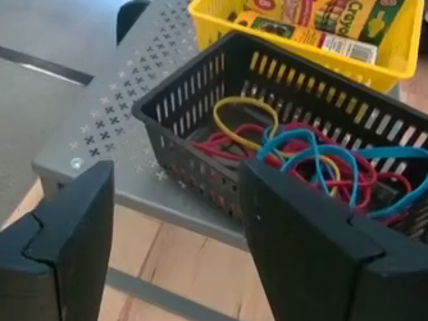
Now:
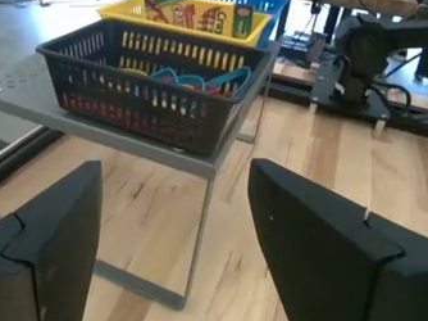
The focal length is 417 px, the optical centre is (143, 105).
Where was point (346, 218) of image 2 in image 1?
on the gripper
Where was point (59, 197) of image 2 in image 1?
on the gripper
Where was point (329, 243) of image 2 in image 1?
on the gripper
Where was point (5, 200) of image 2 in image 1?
hidden
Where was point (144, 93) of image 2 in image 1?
hidden
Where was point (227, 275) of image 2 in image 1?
hidden
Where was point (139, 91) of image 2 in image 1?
hidden
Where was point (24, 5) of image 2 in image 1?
out of view
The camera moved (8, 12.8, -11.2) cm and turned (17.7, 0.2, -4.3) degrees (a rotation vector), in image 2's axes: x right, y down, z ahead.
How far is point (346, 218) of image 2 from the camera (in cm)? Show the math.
Same point in image 1: it moves with the camera, so can't triangulate
Depth by eye: about 7.2 cm
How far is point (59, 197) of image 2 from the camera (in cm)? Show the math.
Same point in image 1: it moves with the camera, so can't triangulate
Depth by eye: about 8.1 cm
